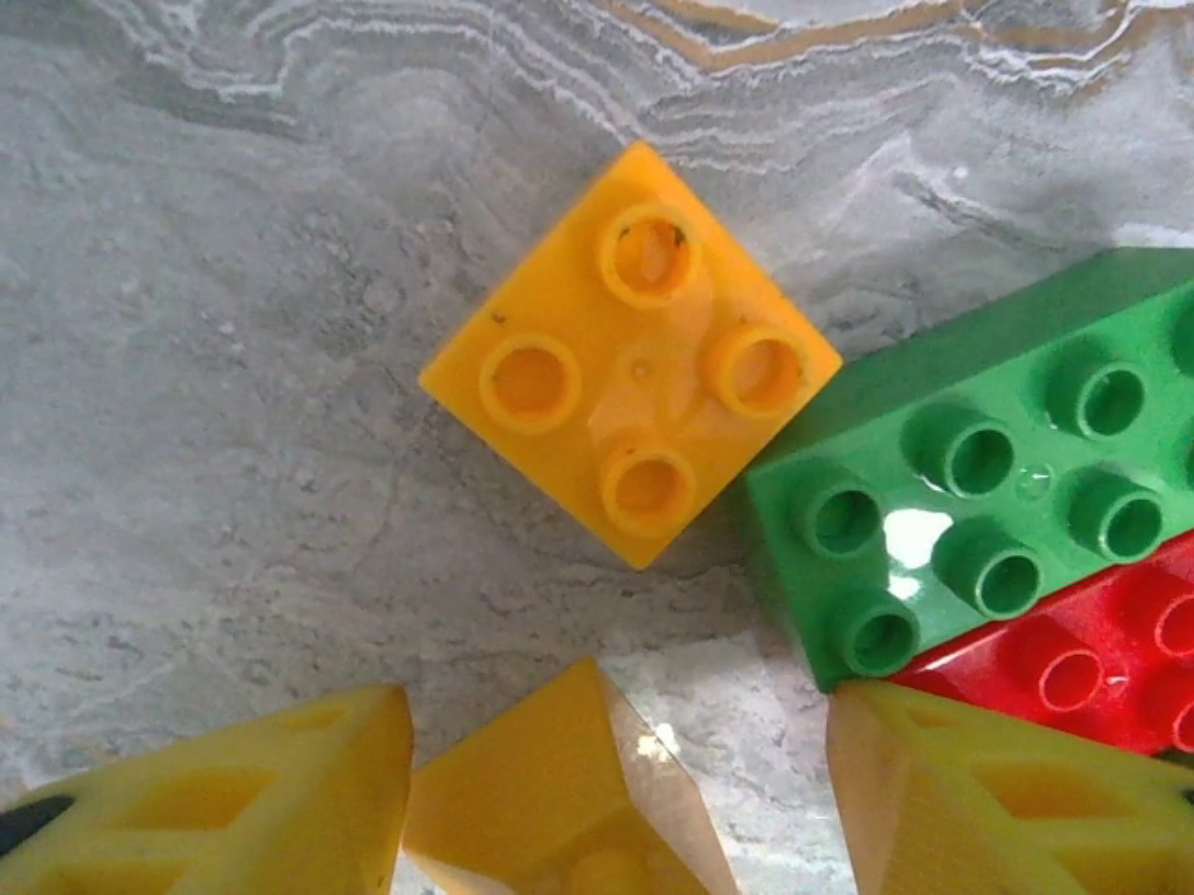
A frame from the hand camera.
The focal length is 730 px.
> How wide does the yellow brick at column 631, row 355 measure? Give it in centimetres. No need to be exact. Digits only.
3
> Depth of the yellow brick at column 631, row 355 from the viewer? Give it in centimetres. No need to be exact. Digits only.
7
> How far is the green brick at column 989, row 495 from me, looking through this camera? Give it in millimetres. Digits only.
79
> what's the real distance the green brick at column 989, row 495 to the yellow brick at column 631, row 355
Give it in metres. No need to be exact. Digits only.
0.04
